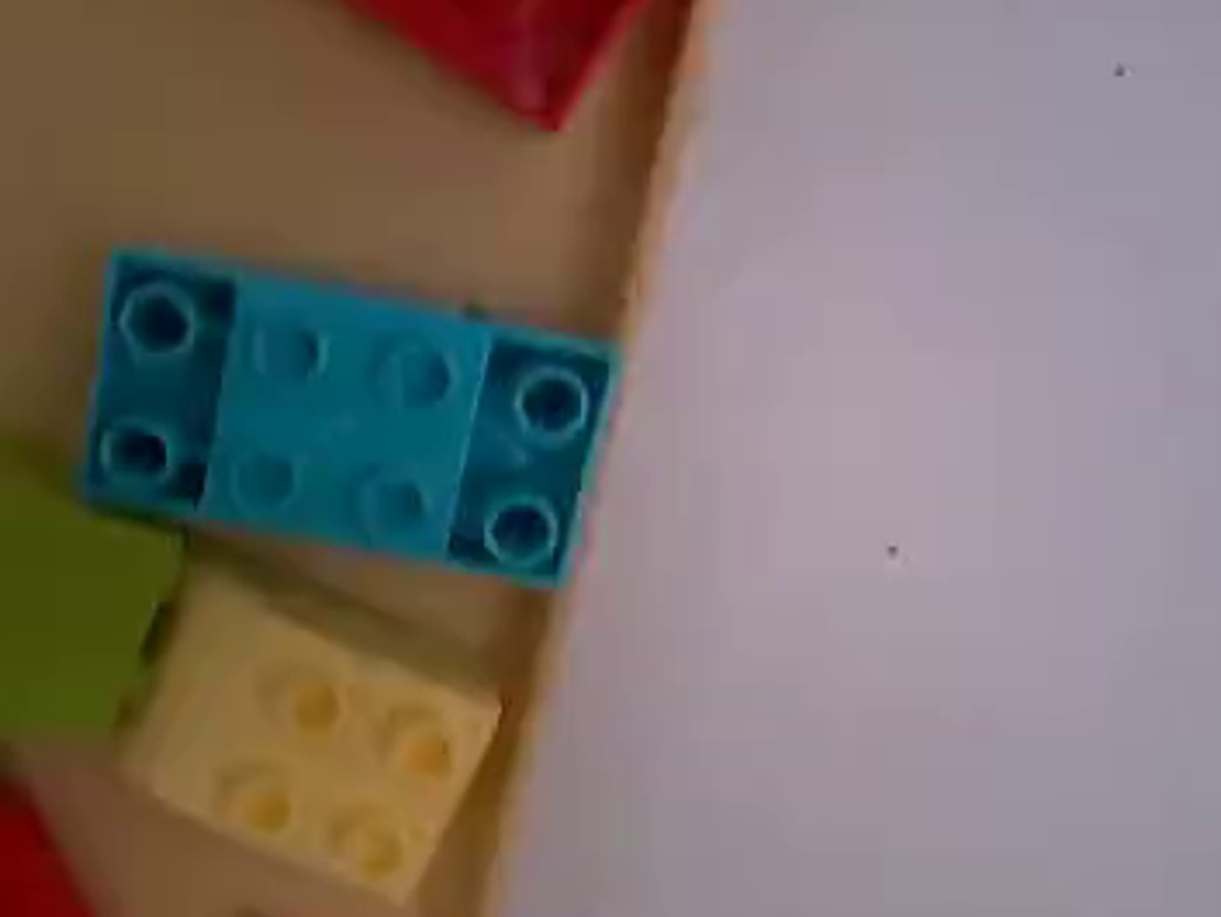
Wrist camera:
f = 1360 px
Lengthwise, the turquoise block seen at (340, 420) comes in at around 6.4 cm.
The true width of the pale yellow block seen at (313, 735) is 4.5 cm.
The depth of the green block seen at (15, 593) is 16.9 cm.
The turquoise block seen at (340, 420) measures 3.2 cm across.
